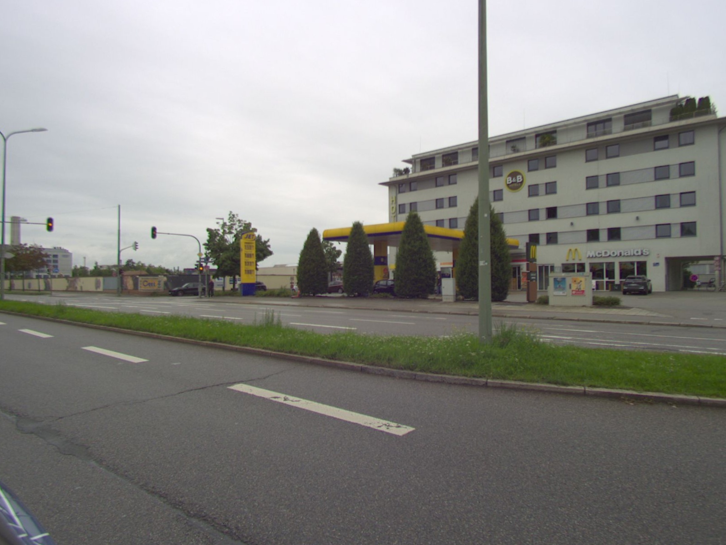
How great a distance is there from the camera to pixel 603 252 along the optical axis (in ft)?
151

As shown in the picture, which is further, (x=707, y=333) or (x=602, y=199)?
(x=602, y=199)

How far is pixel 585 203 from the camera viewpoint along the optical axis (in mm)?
47470

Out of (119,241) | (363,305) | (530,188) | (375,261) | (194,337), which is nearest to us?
(194,337)

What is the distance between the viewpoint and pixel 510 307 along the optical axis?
24.7 meters

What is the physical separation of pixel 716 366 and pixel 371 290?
27.9 m

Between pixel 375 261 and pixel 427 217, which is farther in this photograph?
pixel 427 217

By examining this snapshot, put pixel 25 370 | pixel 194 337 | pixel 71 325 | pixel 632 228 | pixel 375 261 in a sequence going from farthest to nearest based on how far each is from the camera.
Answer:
pixel 632 228, pixel 375 261, pixel 71 325, pixel 194 337, pixel 25 370

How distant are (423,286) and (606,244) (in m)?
26.8

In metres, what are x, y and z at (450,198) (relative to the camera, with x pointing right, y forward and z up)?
(11.19, 57.90, 9.15)

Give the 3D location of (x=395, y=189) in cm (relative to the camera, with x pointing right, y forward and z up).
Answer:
(454, 6381, 1137)

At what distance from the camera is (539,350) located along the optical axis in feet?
21.7

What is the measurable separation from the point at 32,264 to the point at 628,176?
7415cm

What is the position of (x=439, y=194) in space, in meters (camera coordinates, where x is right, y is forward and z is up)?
(9.89, 59.15, 9.84)

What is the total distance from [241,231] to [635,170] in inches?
1563

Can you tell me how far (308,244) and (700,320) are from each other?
87.0 ft

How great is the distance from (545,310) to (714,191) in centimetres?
2962

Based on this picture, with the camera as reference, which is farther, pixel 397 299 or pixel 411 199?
pixel 411 199

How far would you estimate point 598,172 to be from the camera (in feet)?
153

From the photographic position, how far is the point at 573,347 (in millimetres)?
7436

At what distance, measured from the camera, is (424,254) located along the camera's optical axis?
30097mm

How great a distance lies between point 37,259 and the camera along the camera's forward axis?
62.4 m

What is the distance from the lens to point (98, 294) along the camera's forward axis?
2550 inches
